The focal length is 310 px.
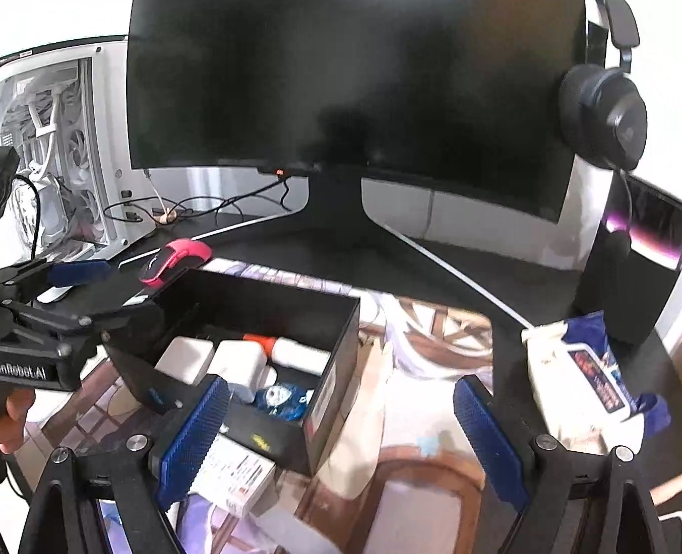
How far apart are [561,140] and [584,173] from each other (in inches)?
9.85

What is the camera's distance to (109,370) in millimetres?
241

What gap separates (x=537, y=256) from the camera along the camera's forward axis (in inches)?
18.35

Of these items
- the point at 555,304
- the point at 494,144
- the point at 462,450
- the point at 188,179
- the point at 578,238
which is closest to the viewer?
the point at 462,450

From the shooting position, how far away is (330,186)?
479mm

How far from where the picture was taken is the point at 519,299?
0.353 m

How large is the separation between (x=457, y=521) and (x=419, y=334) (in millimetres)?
187

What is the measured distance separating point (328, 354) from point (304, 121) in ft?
0.775

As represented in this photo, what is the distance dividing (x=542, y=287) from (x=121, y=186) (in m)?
0.705

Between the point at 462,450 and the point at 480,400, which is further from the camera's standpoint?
the point at 462,450

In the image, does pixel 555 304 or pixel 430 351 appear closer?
pixel 430 351

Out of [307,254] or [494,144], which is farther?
[307,254]

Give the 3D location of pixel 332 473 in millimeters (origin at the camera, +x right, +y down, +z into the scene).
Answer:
(-6, 131, 178)

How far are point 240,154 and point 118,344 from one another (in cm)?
25.4

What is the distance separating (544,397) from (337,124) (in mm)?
320

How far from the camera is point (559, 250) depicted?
448 mm

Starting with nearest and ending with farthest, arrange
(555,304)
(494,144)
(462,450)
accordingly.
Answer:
(462,450) < (494,144) < (555,304)

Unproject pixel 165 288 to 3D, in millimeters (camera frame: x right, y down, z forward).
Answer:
(-156, 9, 244)

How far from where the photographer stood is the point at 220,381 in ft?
0.335

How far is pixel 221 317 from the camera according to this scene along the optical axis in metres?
0.290

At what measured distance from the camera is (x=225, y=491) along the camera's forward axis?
13.5 cm

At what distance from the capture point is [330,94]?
0.272 m

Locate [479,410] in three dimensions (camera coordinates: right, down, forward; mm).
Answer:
(44, 42, 85)
